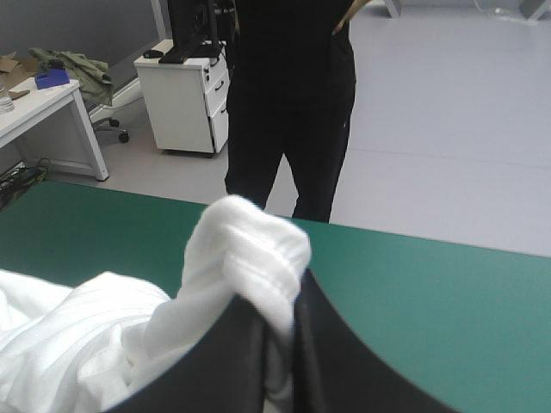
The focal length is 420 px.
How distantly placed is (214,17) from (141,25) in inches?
64.68

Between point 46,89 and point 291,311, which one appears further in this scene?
point 46,89

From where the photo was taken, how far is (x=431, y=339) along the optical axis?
2.159 feet

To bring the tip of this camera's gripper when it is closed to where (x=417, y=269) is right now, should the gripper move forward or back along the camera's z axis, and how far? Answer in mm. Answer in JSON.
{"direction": "forward", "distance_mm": 649}

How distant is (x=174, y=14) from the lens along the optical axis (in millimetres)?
2271

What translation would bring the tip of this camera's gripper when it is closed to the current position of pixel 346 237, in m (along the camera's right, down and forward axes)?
(0.142, 0.071, 0.726)

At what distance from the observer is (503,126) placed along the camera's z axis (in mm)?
2681

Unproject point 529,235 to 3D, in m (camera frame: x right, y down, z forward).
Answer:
(1.123, 0.215, 1.890)

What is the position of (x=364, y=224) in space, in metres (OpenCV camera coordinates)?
(0.427, 0.183, 2.017)

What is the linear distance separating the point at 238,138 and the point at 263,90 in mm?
200

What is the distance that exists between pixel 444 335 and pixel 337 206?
149.3 centimetres

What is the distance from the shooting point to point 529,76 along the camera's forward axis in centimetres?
327.9

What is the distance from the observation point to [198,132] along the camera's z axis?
8.506 ft

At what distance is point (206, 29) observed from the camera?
2.632 m

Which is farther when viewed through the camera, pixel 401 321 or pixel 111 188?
pixel 111 188

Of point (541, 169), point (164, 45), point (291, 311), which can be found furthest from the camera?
point (164, 45)

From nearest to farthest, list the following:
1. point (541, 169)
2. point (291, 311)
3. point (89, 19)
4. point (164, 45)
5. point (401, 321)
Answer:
1. point (291, 311)
2. point (401, 321)
3. point (541, 169)
4. point (164, 45)
5. point (89, 19)

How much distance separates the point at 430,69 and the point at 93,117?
2691 millimetres

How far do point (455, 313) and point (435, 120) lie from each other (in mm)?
2332

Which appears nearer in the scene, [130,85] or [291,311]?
[291,311]

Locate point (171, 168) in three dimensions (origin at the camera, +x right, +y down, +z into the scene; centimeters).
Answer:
(-62.5, -11.1, 258.9)

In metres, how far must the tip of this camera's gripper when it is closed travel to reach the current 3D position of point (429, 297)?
0.671

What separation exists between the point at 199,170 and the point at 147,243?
5.602 feet

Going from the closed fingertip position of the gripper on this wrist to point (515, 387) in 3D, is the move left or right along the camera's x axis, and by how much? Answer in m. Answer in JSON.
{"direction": "right", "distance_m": 0.330}

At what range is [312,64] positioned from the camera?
1.085 meters

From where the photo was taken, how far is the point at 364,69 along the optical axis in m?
3.593

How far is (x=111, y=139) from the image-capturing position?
293.4 centimetres
